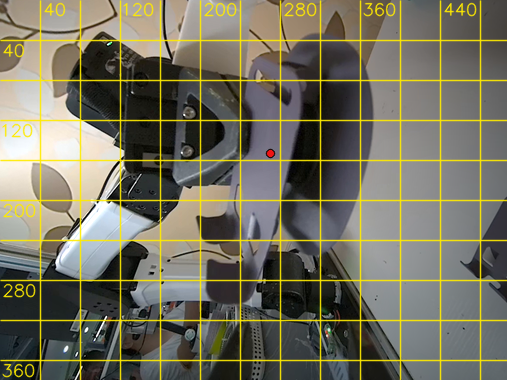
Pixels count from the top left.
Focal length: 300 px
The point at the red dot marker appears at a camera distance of 10.7 cm.
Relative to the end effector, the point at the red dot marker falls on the left.
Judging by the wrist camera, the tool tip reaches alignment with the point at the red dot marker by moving up.
